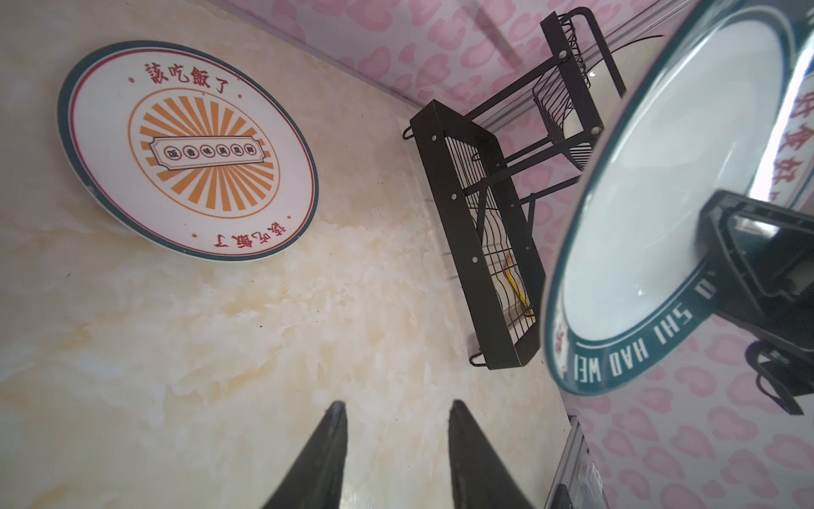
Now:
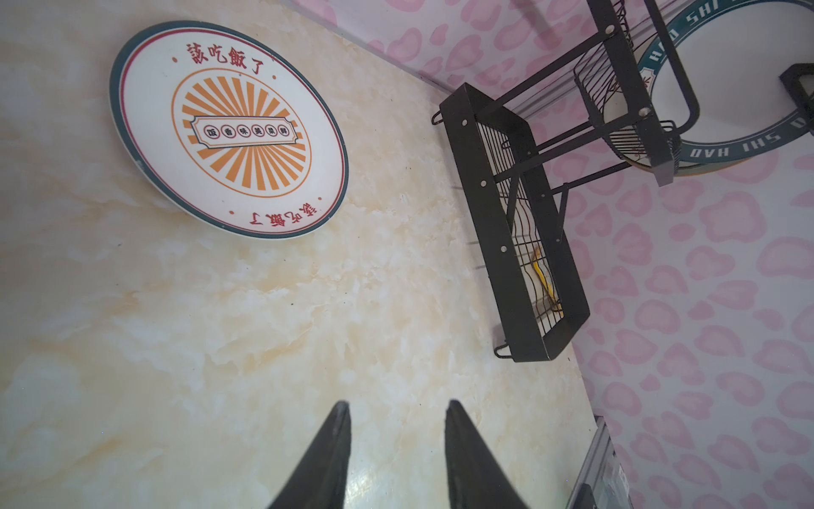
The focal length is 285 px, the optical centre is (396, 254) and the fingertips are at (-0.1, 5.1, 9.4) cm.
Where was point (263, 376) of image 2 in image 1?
[230, 403]
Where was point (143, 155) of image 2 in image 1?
[95, 180]
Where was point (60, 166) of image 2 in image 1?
[2, 194]
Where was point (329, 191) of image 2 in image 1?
[298, 210]
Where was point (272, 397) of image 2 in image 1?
[240, 425]
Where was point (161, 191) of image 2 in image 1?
[115, 217]
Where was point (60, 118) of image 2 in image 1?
[1, 143]
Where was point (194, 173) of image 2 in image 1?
[153, 196]
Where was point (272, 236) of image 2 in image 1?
[238, 258]
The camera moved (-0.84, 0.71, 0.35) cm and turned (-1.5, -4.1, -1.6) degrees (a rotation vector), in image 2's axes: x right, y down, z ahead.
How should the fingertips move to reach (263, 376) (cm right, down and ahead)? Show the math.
Same point in image 1: (230, 403)
Lens distortion: small, but non-square pixels can throw off triangulation
Depth by eye ≈ 21.5 cm
Right of the camera ≈ -10.0 cm
Down from the camera ≈ 8.6 cm
Offset = (right, down, depth) - fingertips = (-10.0, 8.6, 21.5) - (-0.1, 5.1, 9.4) = (-9.9, 3.5, 12.1) cm
If I closed now, would that point be between the fingertips? no
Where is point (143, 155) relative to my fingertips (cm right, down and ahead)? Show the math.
Same point in image 1: (95, 180)
Lens distortion: small, but non-square pixels can throw off triangulation
Depth by eye ≈ 18.7 cm
Right of the camera ≈ -16.6 cm
Down from the camera ≈ -6.1 cm
Offset = (right, down, depth) - fingertips = (-16.6, -6.1, 18.7) - (-0.1, 5.1, 9.4) = (-16.5, -11.2, 9.3) cm
If I closed now, would that point be between the fingertips? no
